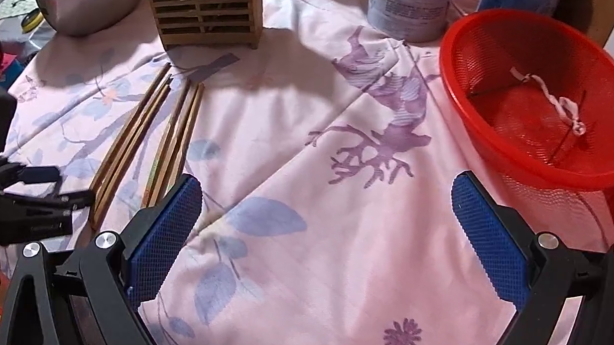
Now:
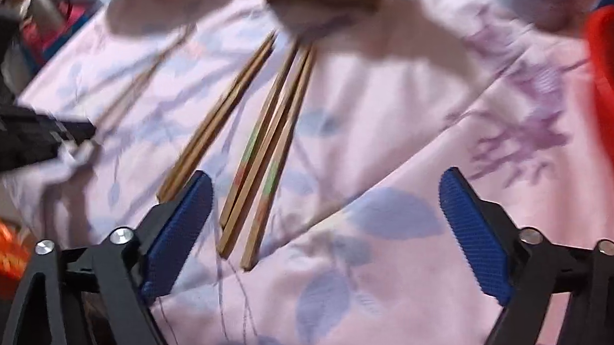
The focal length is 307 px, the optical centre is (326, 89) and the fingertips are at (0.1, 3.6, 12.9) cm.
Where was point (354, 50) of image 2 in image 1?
[234, 84]
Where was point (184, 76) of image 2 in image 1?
[101, 119]
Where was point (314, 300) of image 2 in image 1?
[207, 287]
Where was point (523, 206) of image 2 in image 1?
[381, 204]
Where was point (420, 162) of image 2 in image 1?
[284, 174]
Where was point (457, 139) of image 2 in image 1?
[319, 151]
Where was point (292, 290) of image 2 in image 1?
[190, 281]
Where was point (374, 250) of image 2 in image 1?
[249, 246]
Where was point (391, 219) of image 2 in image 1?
[261, 221]
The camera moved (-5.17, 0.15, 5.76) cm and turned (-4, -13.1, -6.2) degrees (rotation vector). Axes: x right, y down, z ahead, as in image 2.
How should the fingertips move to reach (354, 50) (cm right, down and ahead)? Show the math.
In image 1: (234, 84)
Lens distortion: too large to triangulate
Depth by eye ~ 30.2 cm
Right of the camera = (x - centre x) * depth / focal length = (354 - 326) * 30.2 / 307 = 2.8 cm
Down from the camera = (y - centre y) * depth / focal length = (50 - 89) * 30.2 / 307 = -3.8 cm
Offset = (right, down, depth) - fingertips = (2.8, -3.8, 30.2) - (0.1, 3.6, 12.9) = (2.7, -7.4, 17.3) cm
Between the fingers? no
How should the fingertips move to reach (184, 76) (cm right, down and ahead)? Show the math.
In image 1: (101, 119)
Lens distortion: too large to triangulate
Depth by eye ~ 29.0 cm
Right of the camera ~ -14.6 cm
Down from the camera ~ -1.3 cm
Offset = (right, down, depth) - fingertips = (-14.6, -1.3, 29.0) - (0.1, 3.6, 12.9) = (-14.7, -4.9, 16.1) cm
Between the fingers? no
